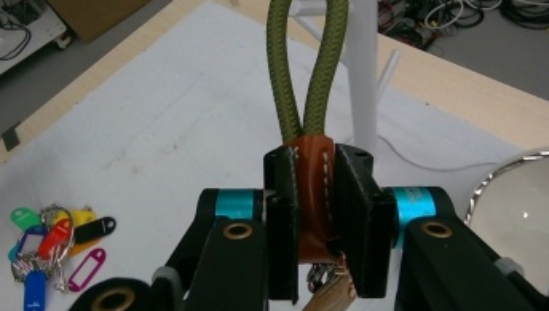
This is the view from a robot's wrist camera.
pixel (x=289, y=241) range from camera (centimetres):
7.9
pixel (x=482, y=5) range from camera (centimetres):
127.1
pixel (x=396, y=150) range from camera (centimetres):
33.2
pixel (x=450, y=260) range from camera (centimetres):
6.0
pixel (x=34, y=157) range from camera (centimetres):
47.2
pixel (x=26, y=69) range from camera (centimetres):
175.0
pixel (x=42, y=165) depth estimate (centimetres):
46.0
